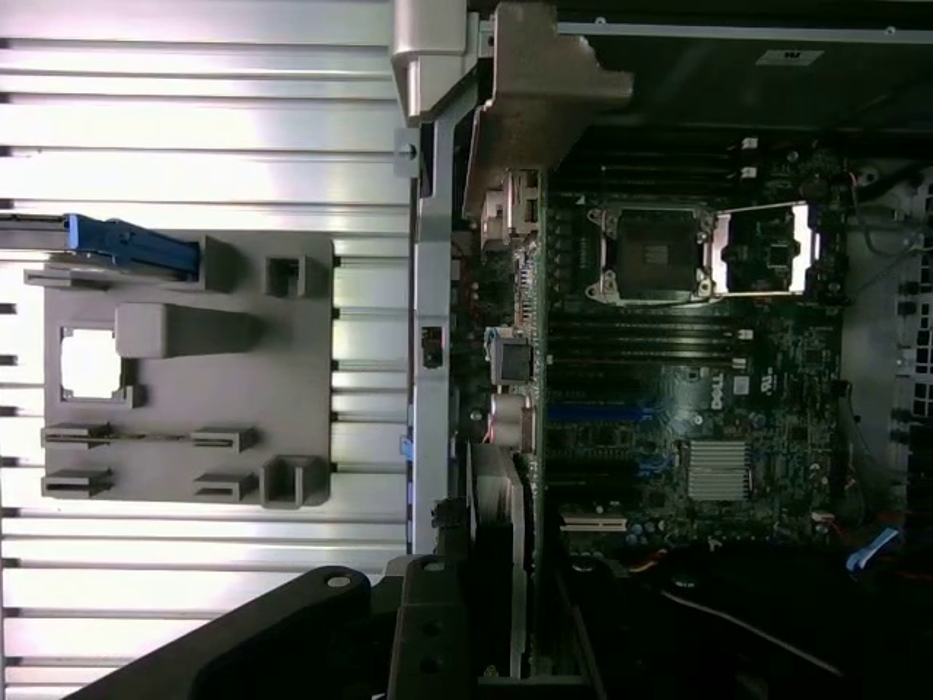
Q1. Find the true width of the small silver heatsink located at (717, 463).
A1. I'd estimate 4.5cm.

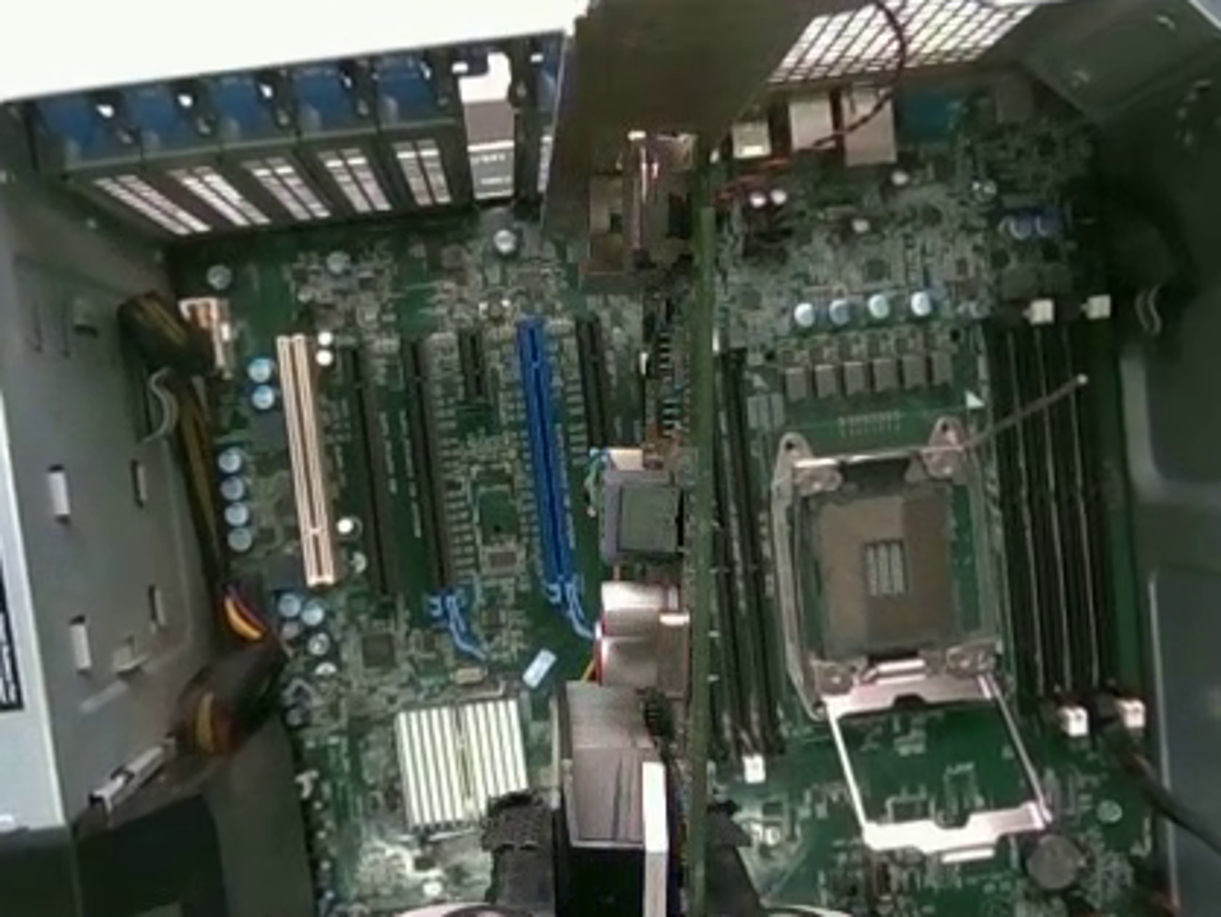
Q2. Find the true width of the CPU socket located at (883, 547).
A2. I'd estimate 7.7cm.

